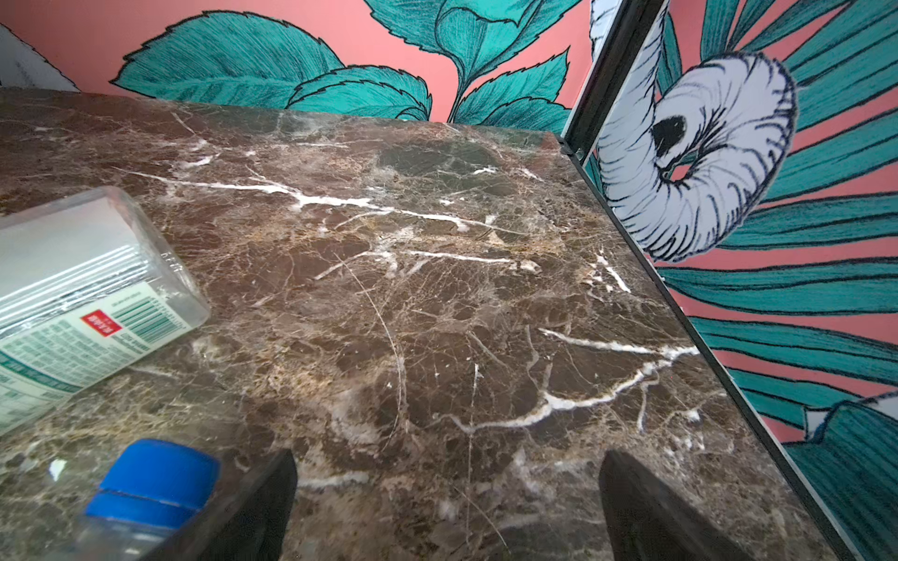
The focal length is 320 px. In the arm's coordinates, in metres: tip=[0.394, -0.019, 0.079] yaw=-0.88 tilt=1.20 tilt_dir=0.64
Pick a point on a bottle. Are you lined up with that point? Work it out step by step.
Bottle: pixel (160, 480)
Spot straight below the gripper: (422, 510)
Offset right in the picture ≈ -0.090 m
Offset up in the picture ≈ 0.001 m
Picture right, in the arm's axes = (cos(yaw), sin(yaw)) = (cos(-0.88), sin(-0.88)) = (0.637, -0.771)
Picture up, in the arm's axes = (-sin(yaw), cos(yaw)) = (0.771, 0.637)
Move = offset right × picture right + offset up × picture up = -0.090 × (0.637, -0.771) + 0.001 × (0.771, 0.637) = (-0.057, 0.070) m
Target = tip + move = (0.394, -0.019) + (-0.057, 0.070) = (0.337, 0.051) m
Distance to move = √((-0.057)² + 0.070²) = 0.090 m
Lined up (within 0.02 m)? 0.090 ≥ 0.02, so no
